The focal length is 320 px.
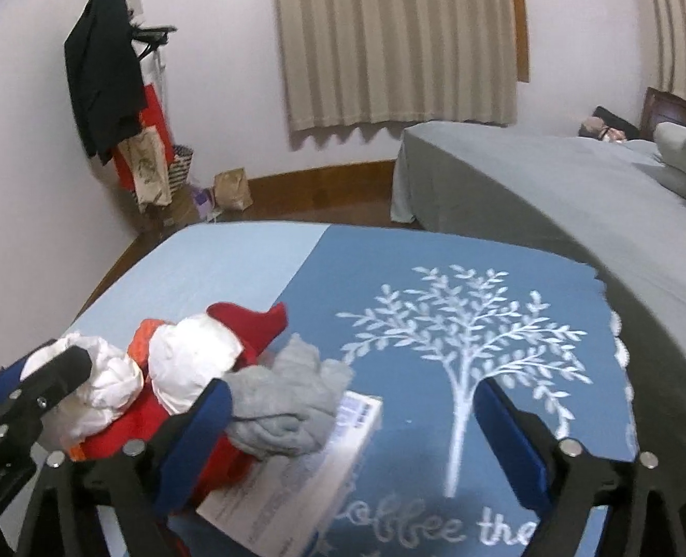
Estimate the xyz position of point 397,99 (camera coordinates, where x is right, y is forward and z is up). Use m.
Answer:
(0.332, 1.752, 1.132)

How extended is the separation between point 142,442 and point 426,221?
140.4 cm

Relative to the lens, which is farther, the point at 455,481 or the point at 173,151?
the point at 173,151

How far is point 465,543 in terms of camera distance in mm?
109

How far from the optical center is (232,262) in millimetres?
360

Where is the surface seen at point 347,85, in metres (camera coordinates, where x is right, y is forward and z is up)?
(0.017, 1.658, 1.167)

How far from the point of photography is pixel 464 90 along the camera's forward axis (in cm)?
170.4

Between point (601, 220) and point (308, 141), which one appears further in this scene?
point (308, 141)

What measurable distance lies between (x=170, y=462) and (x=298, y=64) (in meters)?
2.01

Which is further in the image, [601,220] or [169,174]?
[169,174]

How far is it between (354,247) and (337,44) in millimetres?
1760

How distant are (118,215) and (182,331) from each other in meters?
1.61

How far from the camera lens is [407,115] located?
180.0 centimetres

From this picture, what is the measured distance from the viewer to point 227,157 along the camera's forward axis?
1.90 metres

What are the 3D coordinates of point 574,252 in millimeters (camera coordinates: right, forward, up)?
(442, 490, 57)

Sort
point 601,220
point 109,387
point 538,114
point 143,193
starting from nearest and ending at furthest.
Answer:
point 109,387 → point 601,220 → point 143,193 → point 538,114

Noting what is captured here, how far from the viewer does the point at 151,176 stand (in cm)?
114.1

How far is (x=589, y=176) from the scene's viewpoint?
74.6 cm

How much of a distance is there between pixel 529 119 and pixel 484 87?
52.5 centimetres

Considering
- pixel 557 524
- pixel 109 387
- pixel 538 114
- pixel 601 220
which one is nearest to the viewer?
pixel 557 524

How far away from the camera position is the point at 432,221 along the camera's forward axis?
130.7 cm

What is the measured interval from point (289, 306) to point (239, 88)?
75.46 inches

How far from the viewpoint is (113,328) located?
0.28 m
